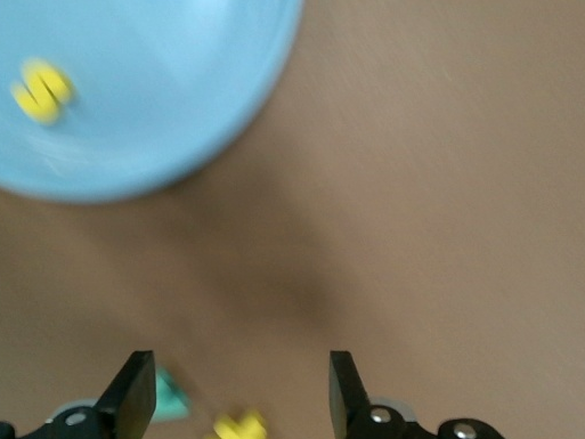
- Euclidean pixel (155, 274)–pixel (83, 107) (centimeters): 8.8
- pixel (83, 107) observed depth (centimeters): 19.9
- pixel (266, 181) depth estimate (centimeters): 21.4
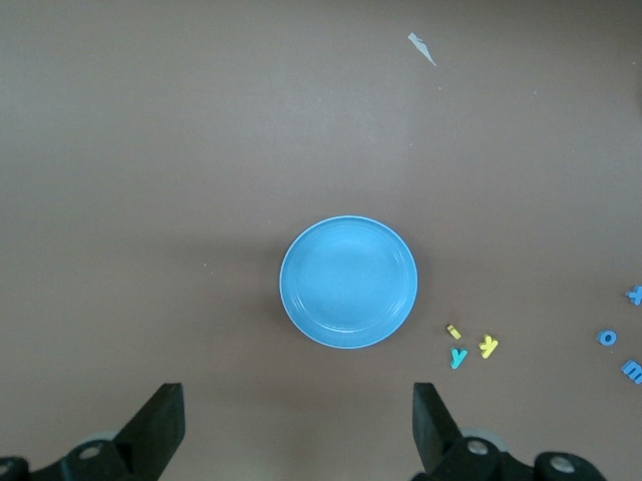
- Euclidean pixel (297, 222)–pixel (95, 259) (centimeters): 30.3
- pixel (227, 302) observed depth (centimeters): 58.5
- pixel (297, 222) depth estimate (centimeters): 56.7
